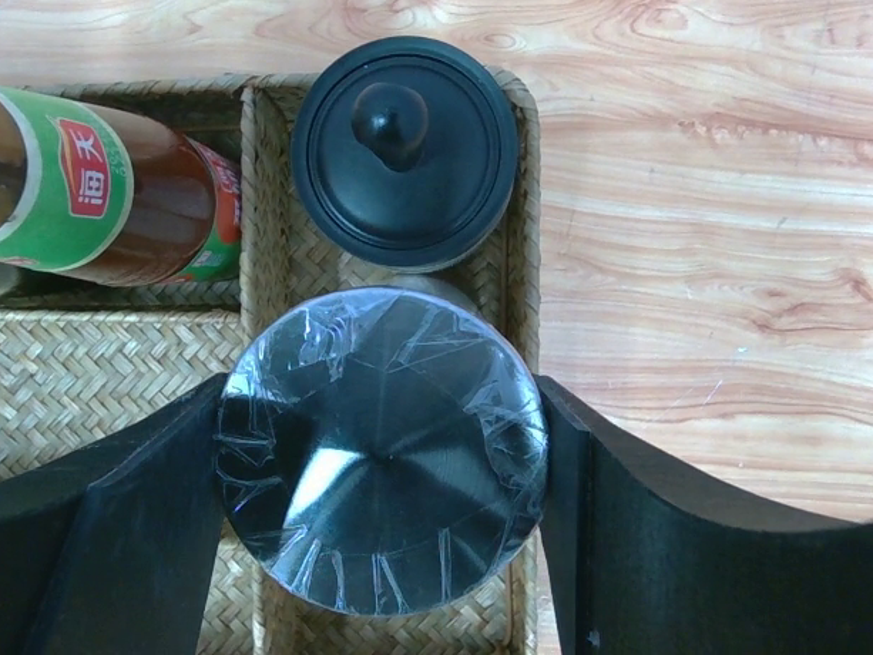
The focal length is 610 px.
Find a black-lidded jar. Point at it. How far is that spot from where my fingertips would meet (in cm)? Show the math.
Where the fingertips would meet: pixel (384, 390), depth ≈ 14.9 cm
Black-lidded jar: pixel (402, 150), depth ≈ 14.5 cm
Ahead = object depth − fingertip depth = 14.5 − 14.9 = -0.4 cm
Right of the fingertips ≈ 0.4 cm
Down from the fingertips ≈ -5.7 cm
Straight-line distance = √(ahead² + right² + down²) = √((-0.4)² + 0.4² + (-5.7)²) = 5.7 cm
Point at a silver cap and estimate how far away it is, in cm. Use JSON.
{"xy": [379, 449], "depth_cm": 12.0}
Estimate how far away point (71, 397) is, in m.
0.285
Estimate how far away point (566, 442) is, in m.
0.113
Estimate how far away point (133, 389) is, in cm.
28.3
